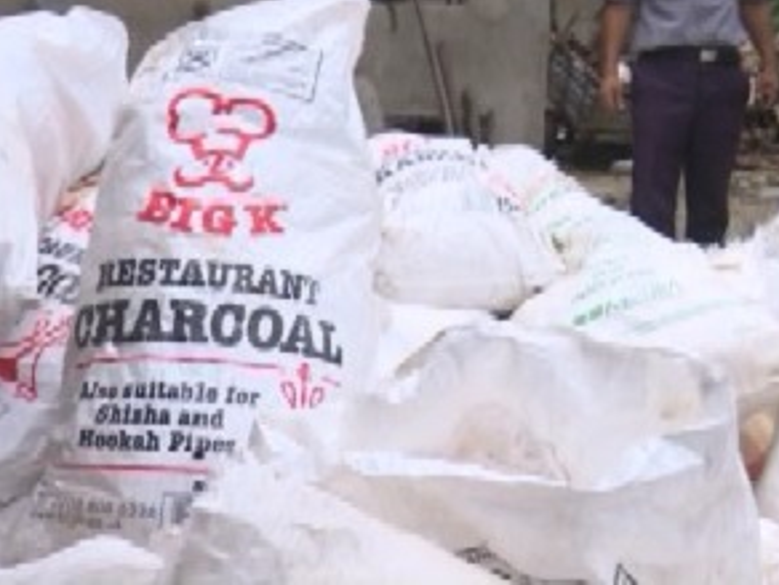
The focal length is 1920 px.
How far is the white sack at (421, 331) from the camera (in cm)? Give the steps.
Endpoints: (374, 375), (487, 313)
True span ≈ 19.7 cm
Span in the image = √((487 − 374)² + (375 − 313)²) = 129 px
Depth = focal length × true span / span in the image = 1920 × 19.7 / 129 = 293.2 cm
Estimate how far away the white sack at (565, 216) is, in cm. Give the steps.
Endpoints: (499, 145), (646, 245)
True span ≈ 33.4 cm
Span in the image = √((646 − 499)² + (245 − 145)²) = 178 px
Depth = focal length × true span / span in the image = 1920 × 33.4 / 178 = 360.3 cm
